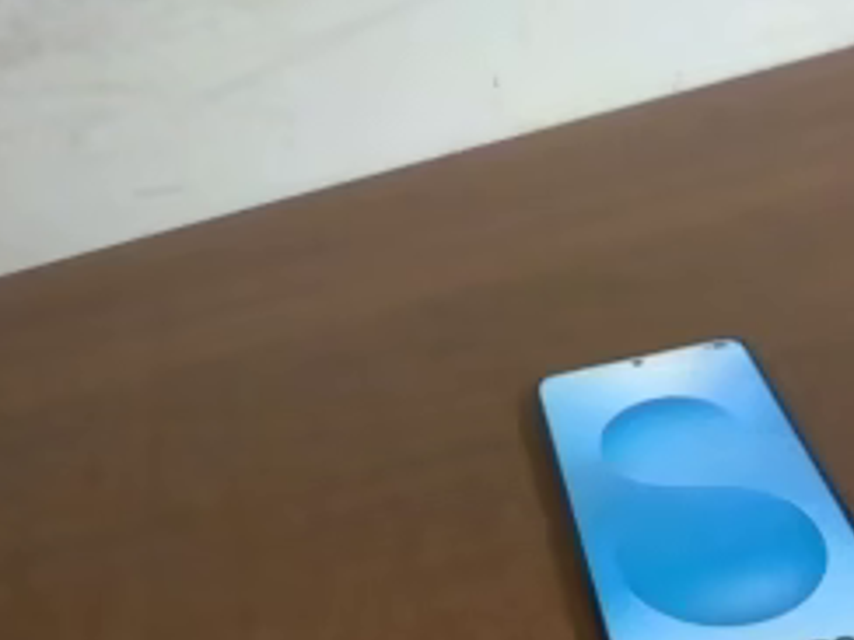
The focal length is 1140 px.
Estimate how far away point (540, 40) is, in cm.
60.1
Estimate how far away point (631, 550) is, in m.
0.329
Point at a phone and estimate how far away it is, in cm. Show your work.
Pixel: (750, 603)
Edges: (590, 576), (843, 507)
Size in the image = √((843 - 590)² + (576 - 507)²) = 262 px
Physical size ≈ 7.5 cm
Depth = focal length × physical size / size in the image = 1140 × 7.5 / 262 = 32.6 cm
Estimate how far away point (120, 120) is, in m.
0.605
